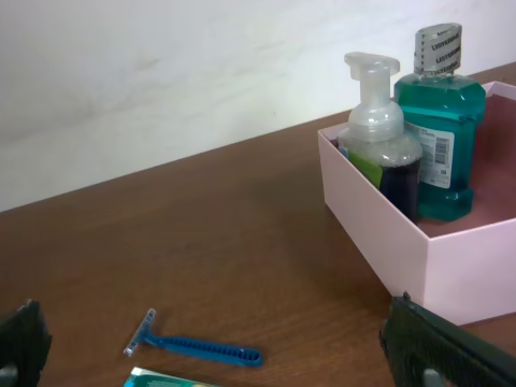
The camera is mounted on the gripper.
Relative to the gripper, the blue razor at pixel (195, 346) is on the left.
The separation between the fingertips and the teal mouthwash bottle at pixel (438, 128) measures 27.2cm.
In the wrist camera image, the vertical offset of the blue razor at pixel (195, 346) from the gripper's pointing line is 16.6cm down.
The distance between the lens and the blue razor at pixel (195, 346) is 28.6cm.
